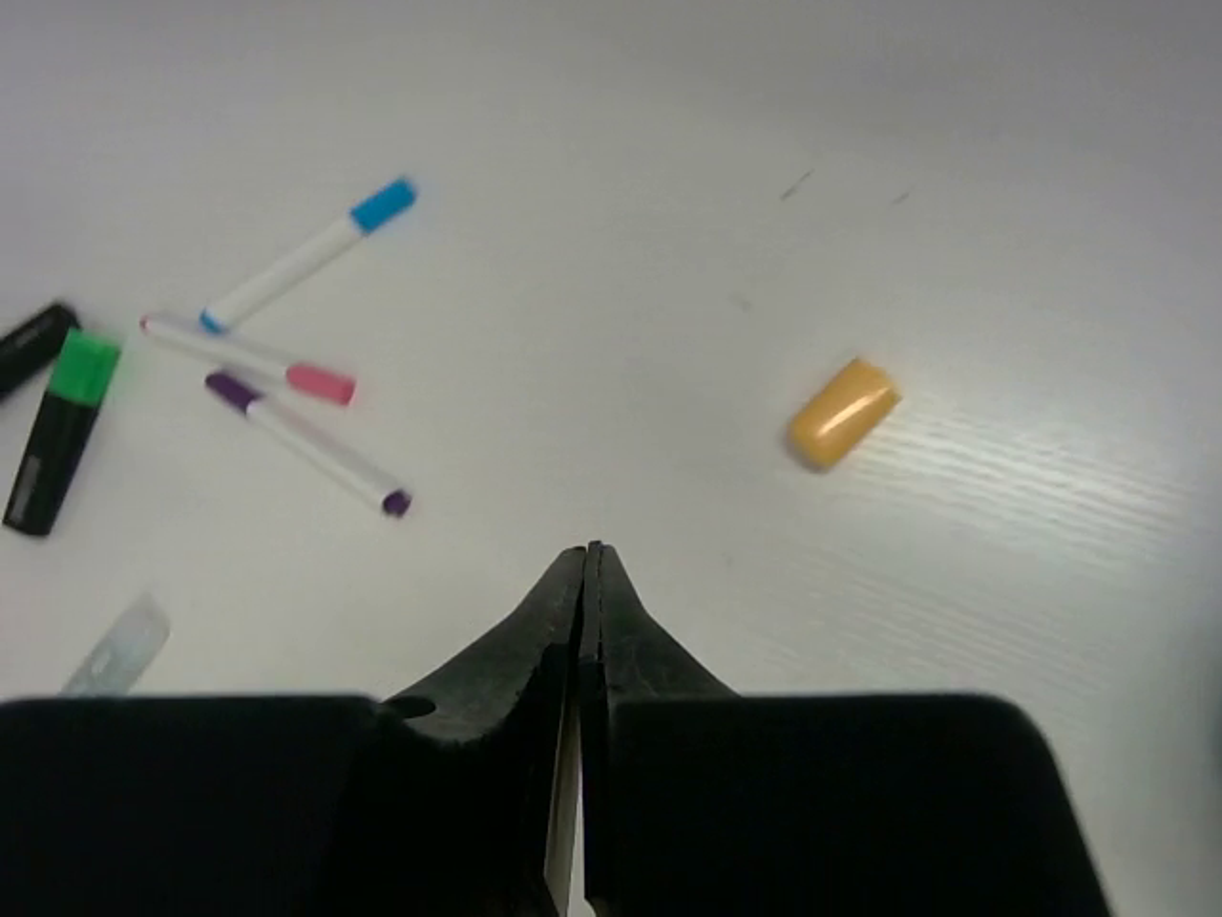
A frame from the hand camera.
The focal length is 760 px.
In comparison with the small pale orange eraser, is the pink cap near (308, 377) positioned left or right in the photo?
left

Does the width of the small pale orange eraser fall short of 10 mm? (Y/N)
N

